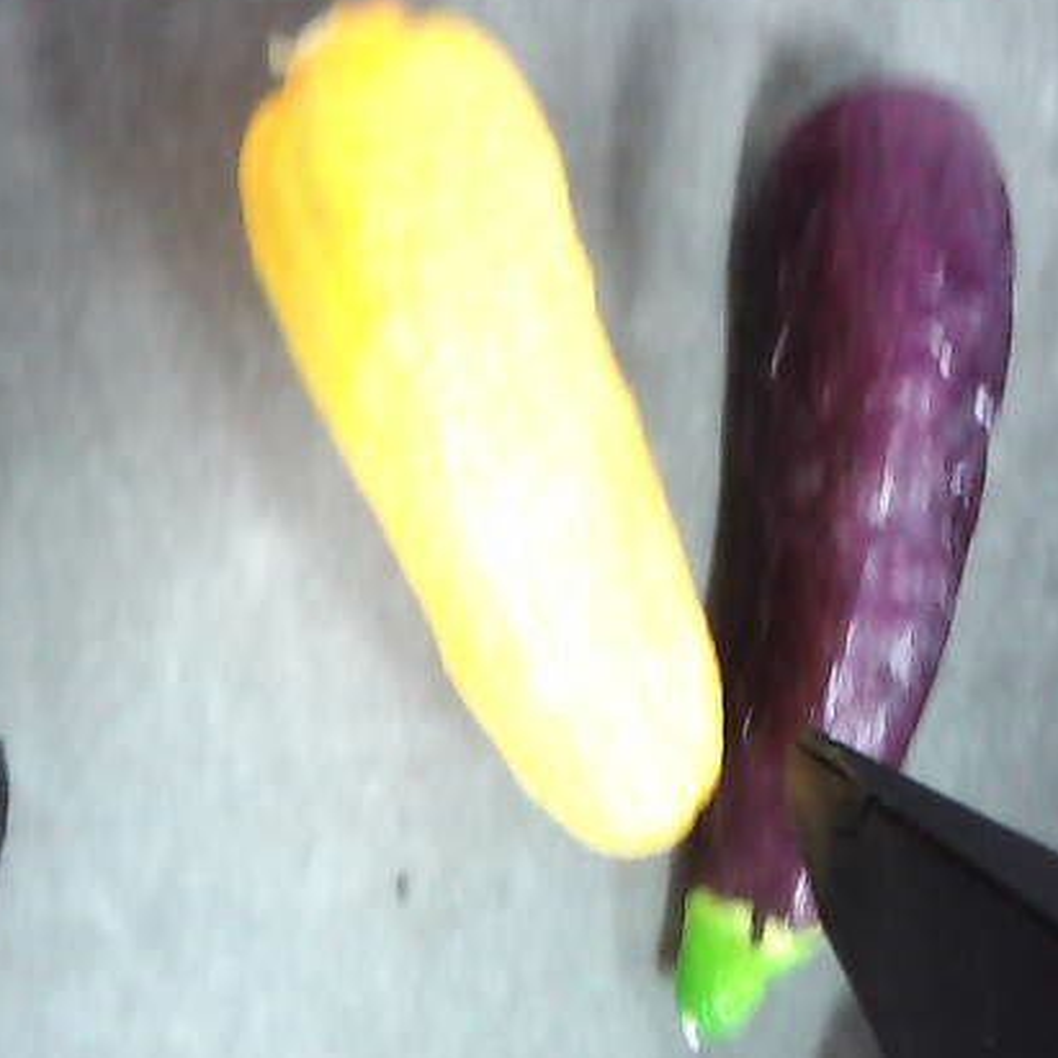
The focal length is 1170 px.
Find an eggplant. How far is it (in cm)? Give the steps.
Location: (873, 462)
Opposite edges: (715, 556), (961, 580)
Size in pixels = sqrt((961 - 715)^2 + (580 - 556)^2) = 247 px
Real size: about 4.4 cm
Distance = focal length * real size / size in pixels = 1170 * 4.4 / 247 = 20.8 cm
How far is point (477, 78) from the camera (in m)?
0.149
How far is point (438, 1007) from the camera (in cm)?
21.5
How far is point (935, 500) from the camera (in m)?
0.194
